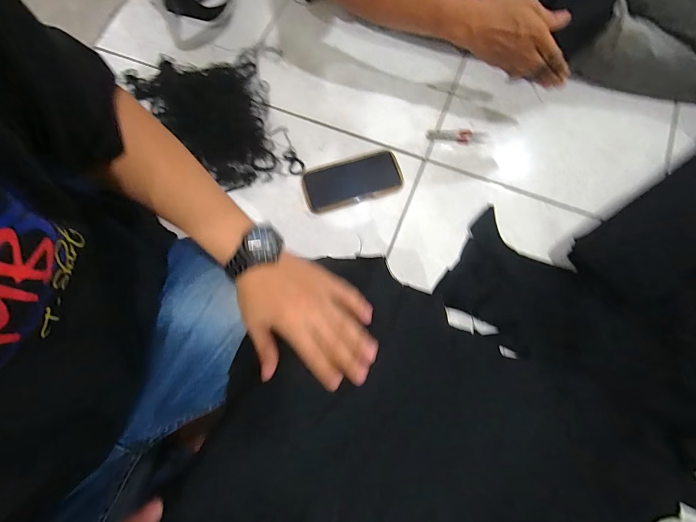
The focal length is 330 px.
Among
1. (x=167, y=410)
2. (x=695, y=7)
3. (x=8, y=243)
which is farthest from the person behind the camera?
(x=695, y=7)

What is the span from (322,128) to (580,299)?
0.508 metres

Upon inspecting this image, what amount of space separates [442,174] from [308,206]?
9.64 inches

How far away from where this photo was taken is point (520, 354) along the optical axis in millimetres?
490

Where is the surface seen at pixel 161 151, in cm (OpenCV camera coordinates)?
(-18.9, -11.1, 33.8)

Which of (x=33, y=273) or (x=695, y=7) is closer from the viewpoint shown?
(x=33, y=273)

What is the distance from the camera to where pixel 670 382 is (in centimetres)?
44.1

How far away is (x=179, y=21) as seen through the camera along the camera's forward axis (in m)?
0.702

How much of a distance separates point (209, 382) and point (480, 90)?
665 millimetres

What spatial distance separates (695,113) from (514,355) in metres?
0.566

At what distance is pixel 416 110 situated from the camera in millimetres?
621

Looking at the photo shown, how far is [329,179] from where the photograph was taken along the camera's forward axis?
23.12 inches

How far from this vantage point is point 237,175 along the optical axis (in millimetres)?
597

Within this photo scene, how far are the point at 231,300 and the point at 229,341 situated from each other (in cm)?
4.7

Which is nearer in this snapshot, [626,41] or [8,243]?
[8,243]

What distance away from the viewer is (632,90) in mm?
613

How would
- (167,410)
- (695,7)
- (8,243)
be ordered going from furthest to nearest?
(695,7), (167,410), (8,243)

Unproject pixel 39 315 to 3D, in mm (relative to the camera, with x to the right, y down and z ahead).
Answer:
(-191, 34, 207)

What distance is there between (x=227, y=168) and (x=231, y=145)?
0.141 feet

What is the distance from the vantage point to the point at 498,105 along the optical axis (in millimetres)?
624

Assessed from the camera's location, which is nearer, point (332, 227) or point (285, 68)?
point (332, 227)

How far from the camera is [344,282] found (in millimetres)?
371

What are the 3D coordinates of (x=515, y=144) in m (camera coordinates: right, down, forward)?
(0.302, -0.211, 0.601)
